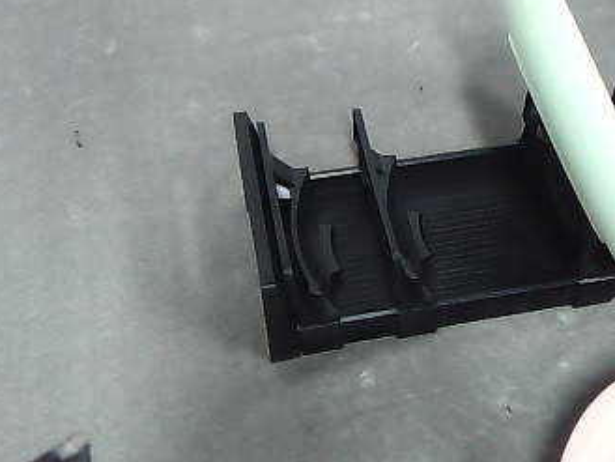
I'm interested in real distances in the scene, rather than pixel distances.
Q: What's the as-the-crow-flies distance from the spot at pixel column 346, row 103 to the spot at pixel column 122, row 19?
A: That's roughly 7.2 inches.
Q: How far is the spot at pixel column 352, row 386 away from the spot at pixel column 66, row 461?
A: Around 14.2 inches, point to point.
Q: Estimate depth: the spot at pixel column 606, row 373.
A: Its depth is about 18.4 inches.
